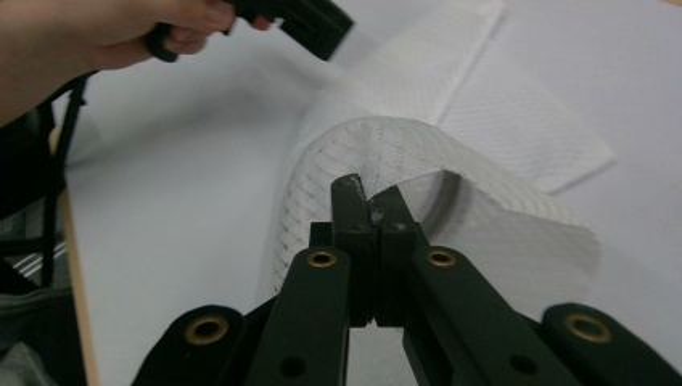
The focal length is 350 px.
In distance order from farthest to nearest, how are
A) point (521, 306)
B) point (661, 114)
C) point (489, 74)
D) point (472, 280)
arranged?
point (489, 74) > point (661, 114) > point (521, 306) > point (472, 280)

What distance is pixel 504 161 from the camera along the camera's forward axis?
0.782 feet

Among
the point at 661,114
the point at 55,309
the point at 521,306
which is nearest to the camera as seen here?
the point at 521,306

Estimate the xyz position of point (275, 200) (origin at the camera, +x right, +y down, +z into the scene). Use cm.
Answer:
(-4.9, 0.6, 26.5)

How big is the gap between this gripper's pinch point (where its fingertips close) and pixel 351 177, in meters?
0.016

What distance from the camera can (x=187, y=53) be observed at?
0.262m

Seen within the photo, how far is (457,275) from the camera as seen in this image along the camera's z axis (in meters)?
0.068

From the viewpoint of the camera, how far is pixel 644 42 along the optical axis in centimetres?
26.9

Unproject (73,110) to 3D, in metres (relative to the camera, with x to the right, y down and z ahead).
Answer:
(-0.238, -0.074, 0.309)

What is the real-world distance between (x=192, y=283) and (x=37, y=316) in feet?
0.721

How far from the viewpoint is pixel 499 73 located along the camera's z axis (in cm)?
28.7

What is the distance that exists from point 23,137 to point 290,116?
23.3 cm

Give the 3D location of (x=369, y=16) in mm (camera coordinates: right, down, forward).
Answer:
(31, -192, 380)

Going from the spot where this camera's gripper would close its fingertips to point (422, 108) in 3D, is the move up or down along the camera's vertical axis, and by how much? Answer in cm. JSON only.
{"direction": "up", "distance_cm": 7.5}

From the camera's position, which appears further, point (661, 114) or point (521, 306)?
point (661, 114)

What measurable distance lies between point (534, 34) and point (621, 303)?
233 millimetres

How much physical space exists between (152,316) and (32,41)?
196mm

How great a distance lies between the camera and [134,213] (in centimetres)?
29.6

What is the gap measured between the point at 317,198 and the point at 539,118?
19.7 cm

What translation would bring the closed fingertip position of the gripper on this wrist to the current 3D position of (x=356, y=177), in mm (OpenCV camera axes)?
(-3, -12, 10)

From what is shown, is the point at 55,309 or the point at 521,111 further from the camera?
the point at 55,309

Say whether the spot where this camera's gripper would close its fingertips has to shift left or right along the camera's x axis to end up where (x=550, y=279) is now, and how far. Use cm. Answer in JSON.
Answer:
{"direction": "right", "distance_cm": 10.4}

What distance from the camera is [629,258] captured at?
0.188 meters

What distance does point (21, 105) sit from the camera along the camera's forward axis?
0.255 m

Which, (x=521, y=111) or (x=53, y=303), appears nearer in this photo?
(x=521, y=111)

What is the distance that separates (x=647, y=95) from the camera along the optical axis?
0.242 m

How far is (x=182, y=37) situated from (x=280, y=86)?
0.111 meters
